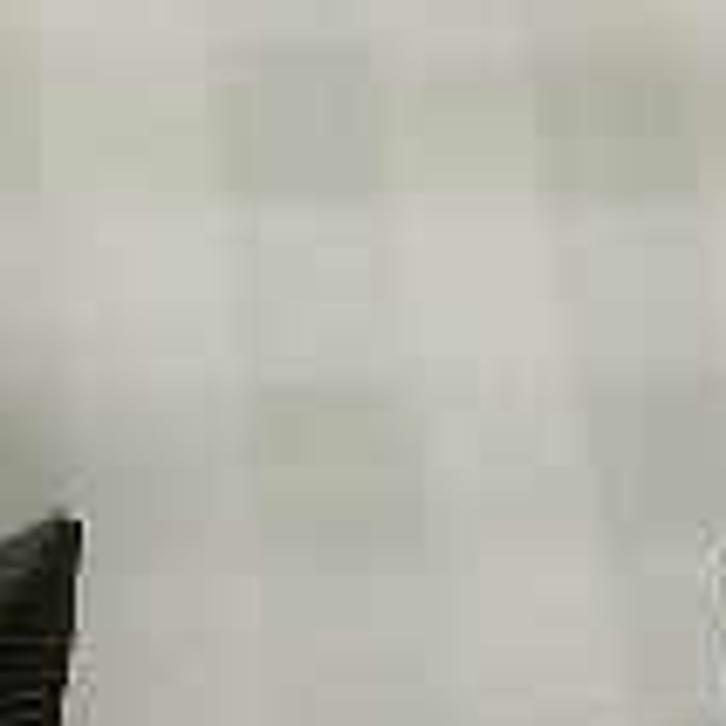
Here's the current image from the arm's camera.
If you measured straight from the spot at (10, 140) to the spot at (352, 626) with a ruler, what would you get, in inches? Answer in a sentence. The real-world distance between the spot at (10, 140) and the spot at (352, 626) is approximately 5.2in.
how far away is the spot at (106, 688) from the spot at (270, 537)
Use inches. Tell me briefly. The spot at (270, 537) and the spot at (106, 688) are 1.8in apart.
Depth of the spot at (208, 339) from the viewer, in inches? Tell me briefly. The depth at the spot at (208, 339) is 14.4in.
From where this photo was taken, how far away is the spot at (270, 537), in inches? Answer in a sentence. From where the picture was taken, the spot at (270, 537) is about 14.1in away.
Compute the depth of the spot at (359, 99) in camera coordinates. Use inches. Answer in a sentence. The z-distance from the camera to the spot at (359, 99) is 15.1in.
